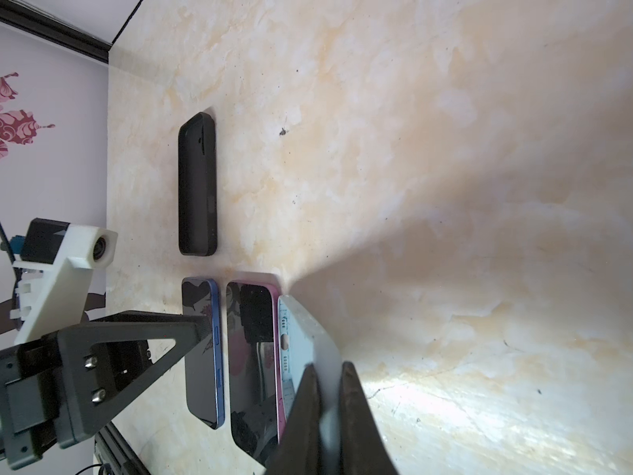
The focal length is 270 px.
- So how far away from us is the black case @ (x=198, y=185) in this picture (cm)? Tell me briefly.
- 31.6 centimeters.
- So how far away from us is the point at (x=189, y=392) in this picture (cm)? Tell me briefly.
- 32.4 centimeters.
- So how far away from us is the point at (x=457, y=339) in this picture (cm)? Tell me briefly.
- 14.3 centimeters.
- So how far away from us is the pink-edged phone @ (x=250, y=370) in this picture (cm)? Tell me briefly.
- 25.1 centimeters.
